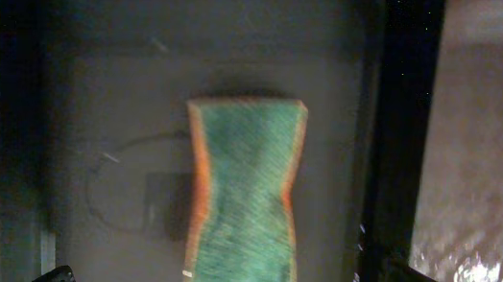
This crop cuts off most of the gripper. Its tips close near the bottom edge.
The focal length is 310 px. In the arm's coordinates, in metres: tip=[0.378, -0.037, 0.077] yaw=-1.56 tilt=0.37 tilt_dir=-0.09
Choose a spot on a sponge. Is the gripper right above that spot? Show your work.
Sponge: at (243, 205)
Going straight down, the gripper lands at: (226, 230)
Offset right in the picture ≈ 0.008 m
Offset up in the picture ≈ 0.012 m
Picture right, in the arm's axes = (cos(yaw), sin(yaw)) = (cos(-1.56), sin(-1.56)) = (0.011, -1.000)
Picture up, in the arm's axes = (-sin(yaw), cos(yaw)) = (1.000, 0.011)
Move = offset right × picture right + offset up × picture up = 0.008 × (0.011, -1.000) + 0.012 × (1.000, 0.011) = (0.012, -0.008) m
Goal = tip + move = (0.378, -0.037) + (0.012, -0.008) = (0.390, -0.045) m
Length of the move = √(0.012² + (-0.008)²) = 0.014 m
Lined up (within 0.02 m)? 0.014 < 0.02, so yes
